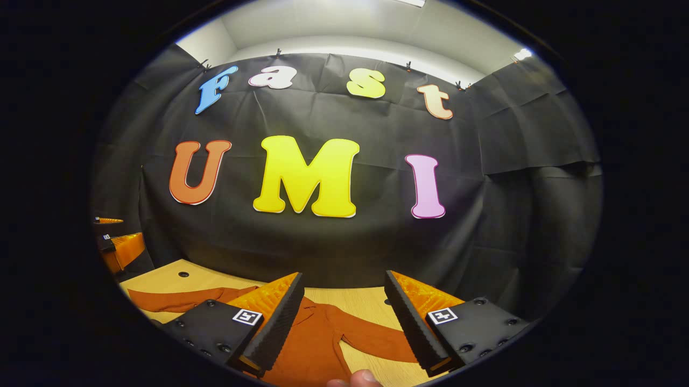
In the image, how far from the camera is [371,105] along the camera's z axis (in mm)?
665

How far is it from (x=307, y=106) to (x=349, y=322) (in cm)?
89.5

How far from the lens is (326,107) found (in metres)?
0.622

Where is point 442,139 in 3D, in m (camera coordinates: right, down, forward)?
(0.465, -0.324, 0.692)

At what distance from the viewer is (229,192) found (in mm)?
515

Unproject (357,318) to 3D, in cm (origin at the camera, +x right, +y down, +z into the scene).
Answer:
(3.6, 41.4, 40.1)

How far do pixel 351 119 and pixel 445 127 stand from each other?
1.626 feet

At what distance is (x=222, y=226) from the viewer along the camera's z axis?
50.3 cm

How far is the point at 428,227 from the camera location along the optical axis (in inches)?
25.51

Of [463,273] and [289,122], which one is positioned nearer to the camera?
[289,122]

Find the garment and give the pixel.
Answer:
(318, 344)

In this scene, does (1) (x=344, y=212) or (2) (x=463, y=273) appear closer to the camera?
(1) (x=344, y=212)

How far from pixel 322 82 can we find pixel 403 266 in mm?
1012

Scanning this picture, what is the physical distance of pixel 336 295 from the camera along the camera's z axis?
552 millimetres

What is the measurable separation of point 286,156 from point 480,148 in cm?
96.3

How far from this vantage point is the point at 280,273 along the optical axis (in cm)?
56.8

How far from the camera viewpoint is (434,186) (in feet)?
2.137
